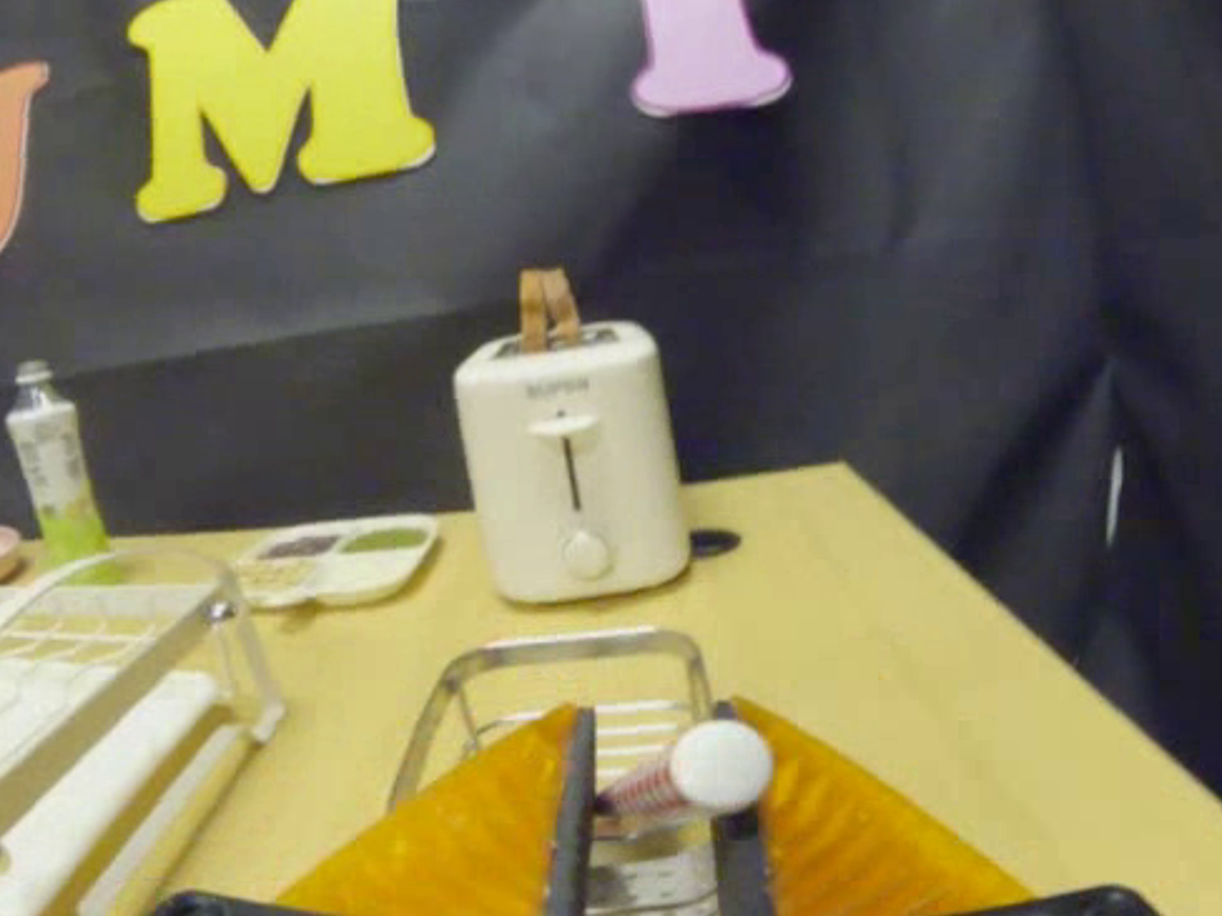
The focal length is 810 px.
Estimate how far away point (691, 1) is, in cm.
74.7
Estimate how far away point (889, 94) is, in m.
0.770
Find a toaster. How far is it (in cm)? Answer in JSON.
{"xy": [565, 407], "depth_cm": 45.4}
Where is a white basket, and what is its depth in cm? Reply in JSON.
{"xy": [18, 713], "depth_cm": 30.0}
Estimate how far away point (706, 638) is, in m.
0.414
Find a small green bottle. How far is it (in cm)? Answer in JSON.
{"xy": [41, 420], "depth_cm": 50.2}
